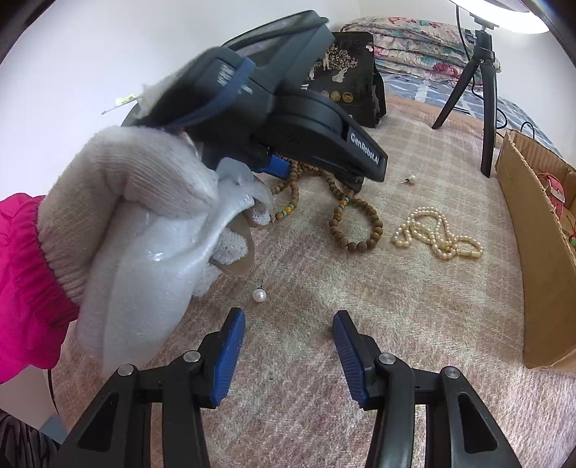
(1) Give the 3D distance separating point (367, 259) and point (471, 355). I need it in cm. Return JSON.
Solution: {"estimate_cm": 9.5}
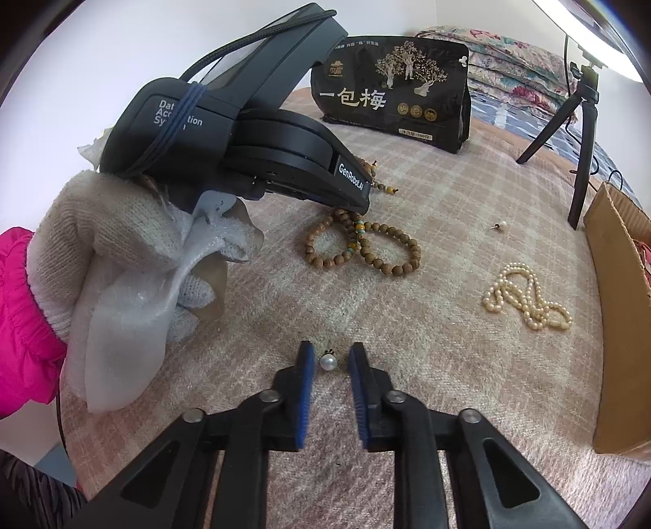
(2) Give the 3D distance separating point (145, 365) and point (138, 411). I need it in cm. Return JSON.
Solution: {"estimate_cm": 7.2}
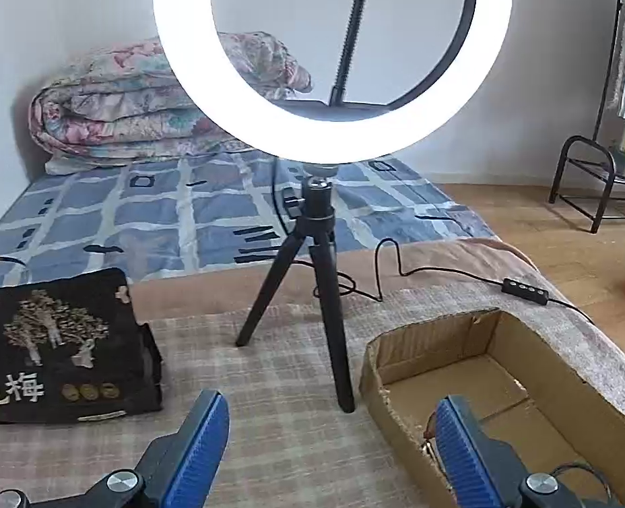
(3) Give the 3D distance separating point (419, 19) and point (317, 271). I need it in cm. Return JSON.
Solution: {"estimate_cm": 157.5}
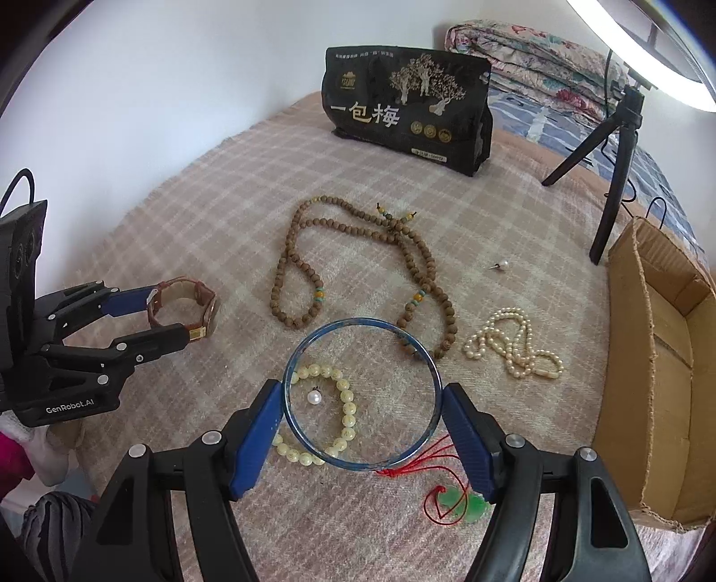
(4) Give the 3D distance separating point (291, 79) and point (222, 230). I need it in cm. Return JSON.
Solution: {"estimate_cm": 44.2}
